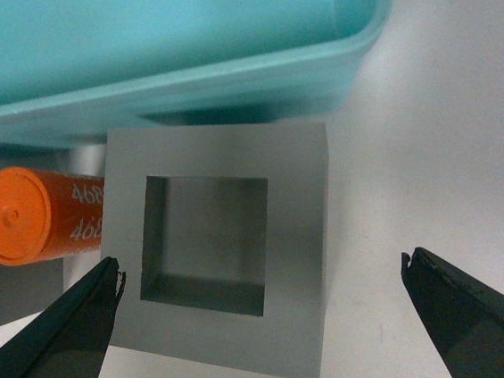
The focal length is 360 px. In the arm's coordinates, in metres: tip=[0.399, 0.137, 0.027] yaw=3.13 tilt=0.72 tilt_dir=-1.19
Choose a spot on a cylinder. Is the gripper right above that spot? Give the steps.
Cylinder: pixel (23, 216)
Spot straight below the gripper: (266, 253)
Error right in the image ≈ -0.114 m
Error up in the image ≈ 0.013 m
Image right, in the arm's axes = (cos(yaw), sin(yaw)) = (cos(3.13), sin(3.13)) = (-1.000, 0.012)
Image up, in the arm's axes = (-sin(yaw), cos(yaw)) = (-0.012, -1.000)
Move = error right × image right + error up × image up = -0.114 × (-1.000, 0.012) + 0.013 × (-0.012, -1.000) = (0.114, -0.014) m
Goal = tip + move = (0.399, 0.137) + (0.114, -0.014) = (0.513, 0.123) m
Distance to move = √(0.114² + (-0.014)²) = 0.115 m
Lined up (within 0.02 m)? 0.115 ≥ 0.02, so no
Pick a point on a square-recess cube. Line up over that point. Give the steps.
Square-recess cube: pixel (299, 194)
Spot straight below the gripper: (266, 253)
Error right in the image ≈ 0.012 m
Error up in the image ≈ 0.021 m
Image right, in the arm's axes = (cos(yaw), sin(yaw)) = (cos(3.13), sin(3.13)) = (-1.000, 0.012)
Image up, in the arm's axes = (-sin(yaw), cos(yaw)) = (-0.012, -1.000)
Move = error right × image right + error up × image up = 0.012 × (-1.000, 0.012) + 0.021 × (-0.012, -1.000) = (-0.012, -0.021) m
Goal = tip + move = (0.399, 0.137) + (-0.012, -0.021) = (0.387, 0.116) m
Distance to move = √((-0.012)² + (-0.021)²) = 0.024 m
Lined up before the move (within 0.02 m)? 0.024 ≥ 0.02, so no
